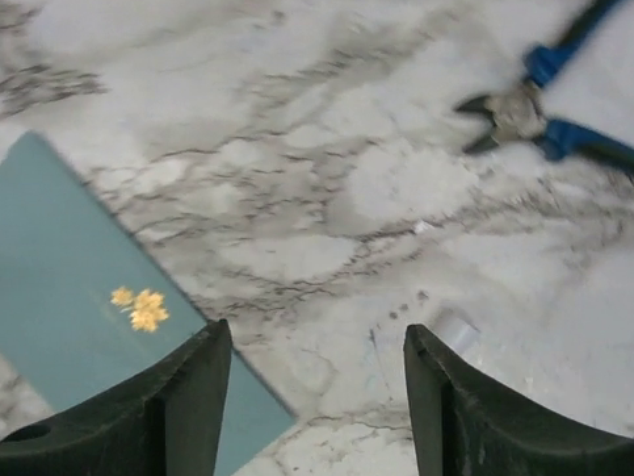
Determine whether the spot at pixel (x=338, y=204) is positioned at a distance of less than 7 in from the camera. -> nope
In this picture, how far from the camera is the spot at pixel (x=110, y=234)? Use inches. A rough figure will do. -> 12 in
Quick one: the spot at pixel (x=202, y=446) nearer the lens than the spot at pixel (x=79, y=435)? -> nope
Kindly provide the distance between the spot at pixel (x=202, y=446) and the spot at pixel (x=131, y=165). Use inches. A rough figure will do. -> 8 in
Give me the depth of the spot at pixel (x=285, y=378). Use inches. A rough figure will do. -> 11 in
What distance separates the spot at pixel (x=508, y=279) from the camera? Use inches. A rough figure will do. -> 11 in
